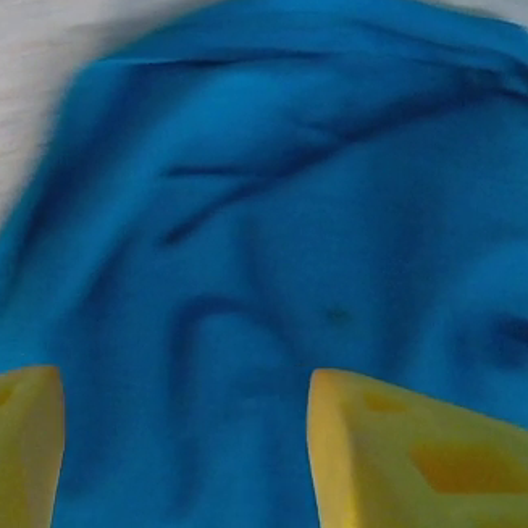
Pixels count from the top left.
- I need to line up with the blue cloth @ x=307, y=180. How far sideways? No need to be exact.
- right: 5 centimeters
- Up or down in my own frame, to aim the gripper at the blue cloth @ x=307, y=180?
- down
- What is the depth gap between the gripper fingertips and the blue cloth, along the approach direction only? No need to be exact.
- approximately 16 centimeters
